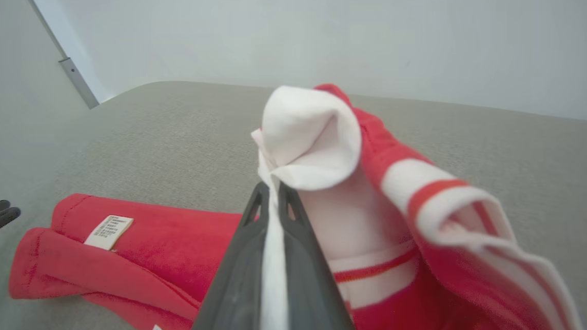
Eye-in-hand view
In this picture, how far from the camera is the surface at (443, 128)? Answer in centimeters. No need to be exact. around 25 cm
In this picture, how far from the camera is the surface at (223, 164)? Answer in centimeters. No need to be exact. around 25 cm
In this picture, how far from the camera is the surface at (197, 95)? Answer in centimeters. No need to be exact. around 38 cm
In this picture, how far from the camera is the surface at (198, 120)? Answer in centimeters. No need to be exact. around 32 cm
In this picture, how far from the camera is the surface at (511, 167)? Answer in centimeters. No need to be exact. around 20 cm
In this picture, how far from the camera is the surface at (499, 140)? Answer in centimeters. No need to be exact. around 23 cm
